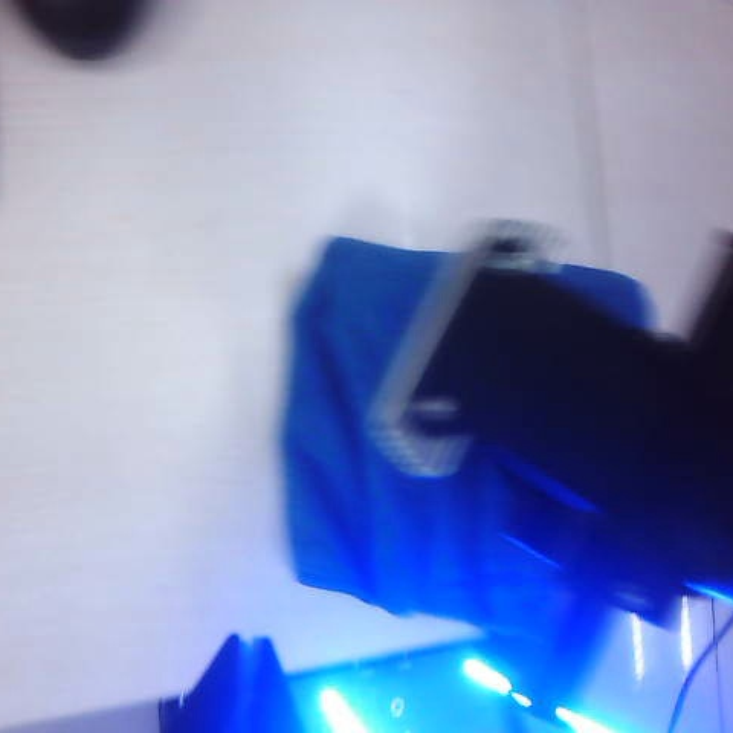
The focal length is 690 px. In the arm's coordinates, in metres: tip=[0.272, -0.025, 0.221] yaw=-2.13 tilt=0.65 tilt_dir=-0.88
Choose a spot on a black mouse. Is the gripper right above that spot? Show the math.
Black mouse: pixel (86, 29)
Spot straight below the gripper: (177, 508)
Gap right in the image ≈ -0.044 m
Gap up in the image ≈ 0.183 m
Image right, in the arm's axes = (cos(yaw), sin(yaw)) = (cos(-2.13), sin(-2.13)) = (-0.531, -0.848)
Image up, in the arm's axes = (-sin(yaw), cos(yaw)) = (0.848, -0.531)
Move = gap right × image right + gap up × image up = -0.044 × (-0.531, -0.848) + 0.183 × (0.848, -0.531) = (0.179, -0.060) m
New position = tip + move = (0.272, -0.025) + (0.179, -0.060) = (0.451, -0.085) m
Distance to move = √(0.179² + (-0.060)²) = 0.189 m
Lined up (within 0.02 m)? 0.189 ≥ 0.02, so no
